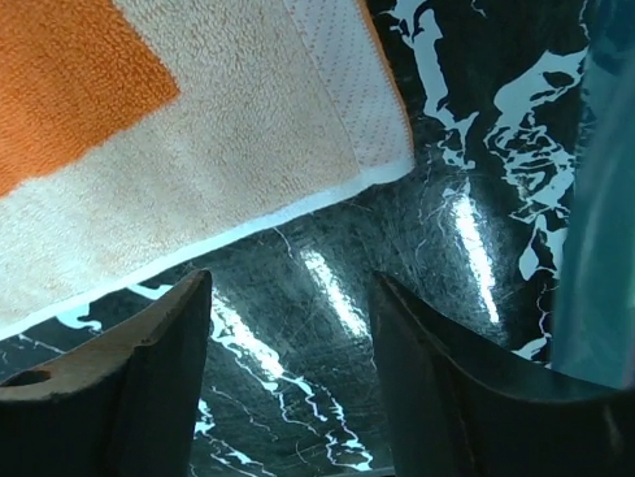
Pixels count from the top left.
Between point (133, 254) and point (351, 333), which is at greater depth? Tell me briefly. Looks like point (351, 333).
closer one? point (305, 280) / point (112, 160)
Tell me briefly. point (112, 160)
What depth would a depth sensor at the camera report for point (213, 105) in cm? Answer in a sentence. I'd estimate 13.8 cm.
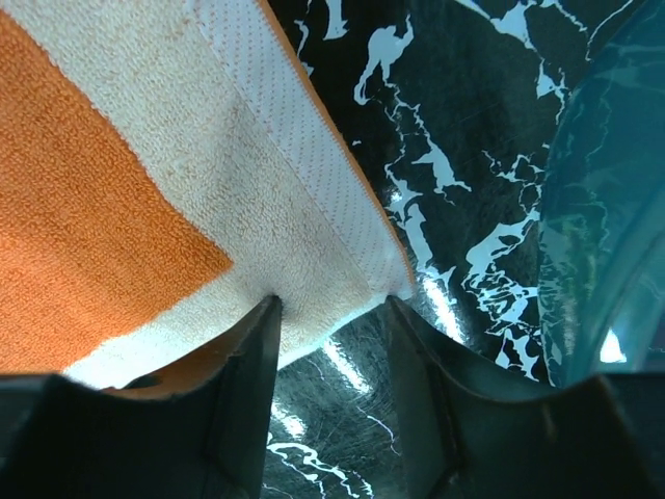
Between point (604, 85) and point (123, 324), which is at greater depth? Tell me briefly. Looks like point (123, 324).
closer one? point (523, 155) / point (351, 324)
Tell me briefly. point (523, 155)
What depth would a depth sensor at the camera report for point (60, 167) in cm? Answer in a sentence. I'd estimate 10.9 cm.
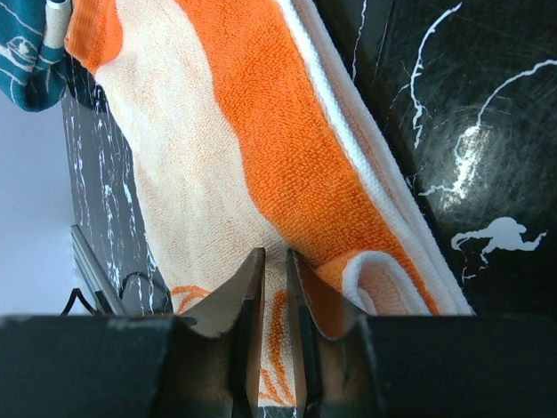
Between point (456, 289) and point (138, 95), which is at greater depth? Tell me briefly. Looks like point (138, 95).
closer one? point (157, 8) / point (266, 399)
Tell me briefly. point (266, 399)
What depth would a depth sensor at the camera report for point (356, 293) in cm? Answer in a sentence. I'd estimate 11.0 cm.
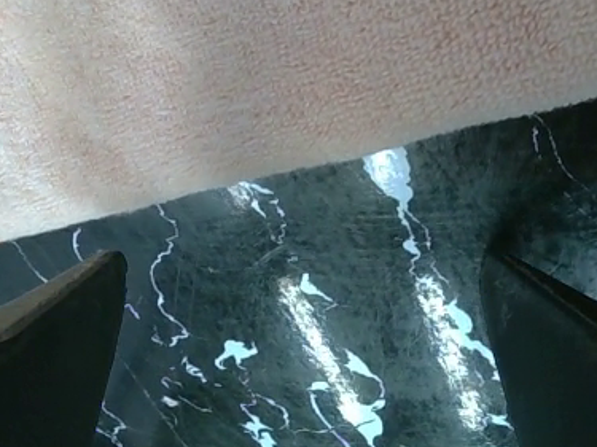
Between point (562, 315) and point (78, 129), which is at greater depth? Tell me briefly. Looks like point (78, 129).
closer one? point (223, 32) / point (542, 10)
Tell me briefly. point (542, 10)
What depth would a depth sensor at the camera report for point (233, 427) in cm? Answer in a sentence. I'd estimate 24.6 cm.
